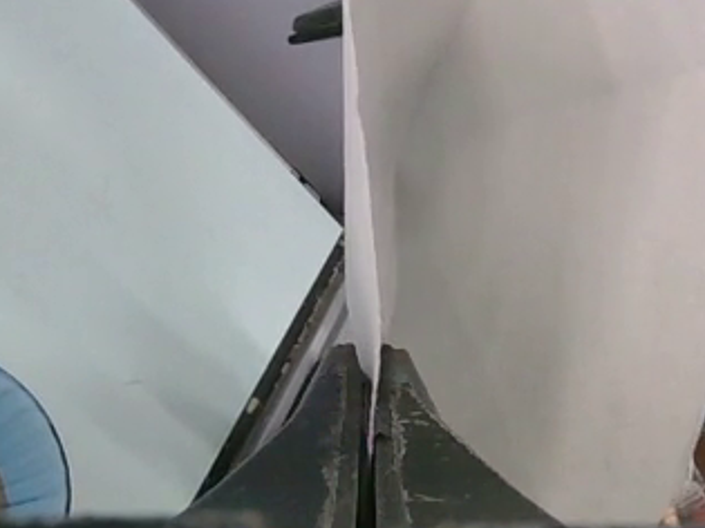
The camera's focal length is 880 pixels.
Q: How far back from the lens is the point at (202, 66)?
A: ~83.7cm
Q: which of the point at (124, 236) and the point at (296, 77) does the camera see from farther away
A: the point at (296, 77)
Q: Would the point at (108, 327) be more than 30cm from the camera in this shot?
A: yes
